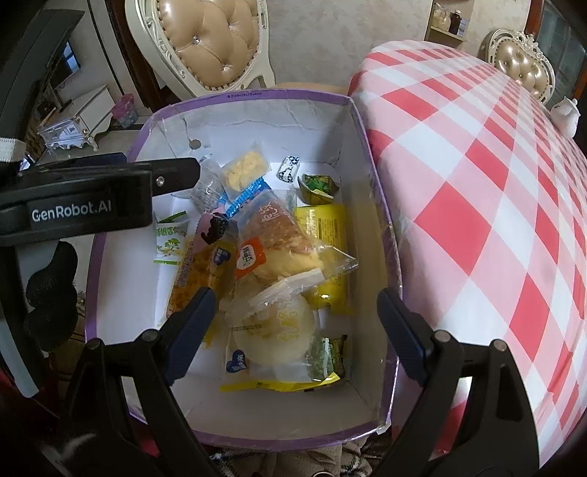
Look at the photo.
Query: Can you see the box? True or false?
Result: True
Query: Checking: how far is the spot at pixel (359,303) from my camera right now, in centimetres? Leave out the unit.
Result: 19.4
